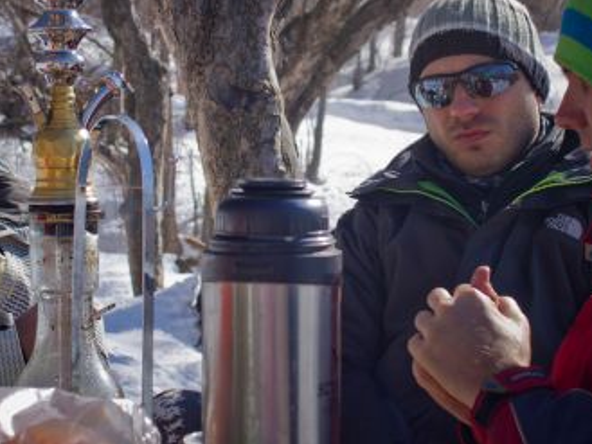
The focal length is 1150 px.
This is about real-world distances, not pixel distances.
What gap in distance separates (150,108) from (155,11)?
102 inches

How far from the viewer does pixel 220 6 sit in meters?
5.17

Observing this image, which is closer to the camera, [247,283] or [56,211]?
[247,283]

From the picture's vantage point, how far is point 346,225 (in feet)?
8.78

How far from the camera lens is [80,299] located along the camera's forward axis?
1.53m

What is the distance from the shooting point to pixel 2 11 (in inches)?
466

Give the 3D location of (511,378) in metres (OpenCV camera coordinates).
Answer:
(0.26, 0.19, 1.44)

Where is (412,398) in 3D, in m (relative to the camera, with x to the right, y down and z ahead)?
(0.25, 0.37, 2.49)

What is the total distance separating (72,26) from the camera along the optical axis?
5.83 feet

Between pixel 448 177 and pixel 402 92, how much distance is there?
28859 mm

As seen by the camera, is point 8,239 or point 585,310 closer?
point 585,310

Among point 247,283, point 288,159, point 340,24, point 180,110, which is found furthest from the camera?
point 180,110

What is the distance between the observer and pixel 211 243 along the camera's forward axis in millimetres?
1294

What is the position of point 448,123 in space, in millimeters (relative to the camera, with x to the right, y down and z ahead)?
(342, -222, 2596)

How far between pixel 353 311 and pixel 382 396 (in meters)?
0.22

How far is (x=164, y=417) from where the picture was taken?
206 centimetres

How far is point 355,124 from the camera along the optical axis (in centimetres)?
2554

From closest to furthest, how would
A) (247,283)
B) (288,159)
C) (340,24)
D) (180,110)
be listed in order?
(247,283) → (288,159) → (340,24) → (180,110)

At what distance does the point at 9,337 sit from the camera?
81.9 inches

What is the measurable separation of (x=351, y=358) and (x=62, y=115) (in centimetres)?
104

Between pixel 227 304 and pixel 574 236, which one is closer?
pixel 227 304

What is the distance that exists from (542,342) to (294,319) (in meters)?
1.22

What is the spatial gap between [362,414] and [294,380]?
1.10 m
